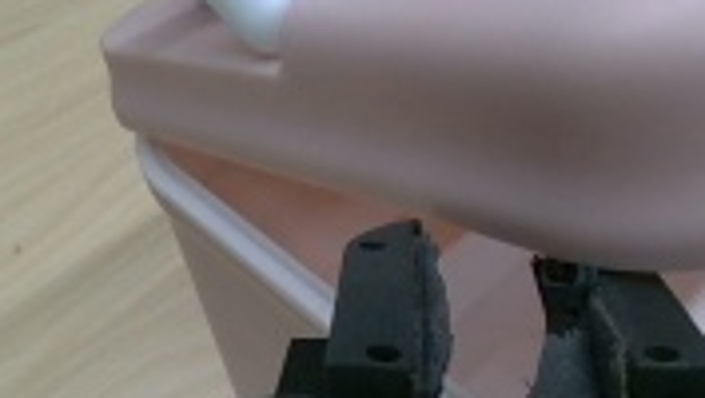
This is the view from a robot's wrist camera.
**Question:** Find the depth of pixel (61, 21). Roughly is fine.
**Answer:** 46 centimeters or so.

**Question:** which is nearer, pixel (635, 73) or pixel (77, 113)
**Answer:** Closer: pixel (635, 73)

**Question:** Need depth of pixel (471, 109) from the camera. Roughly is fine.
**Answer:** It's 9 centimeters away.

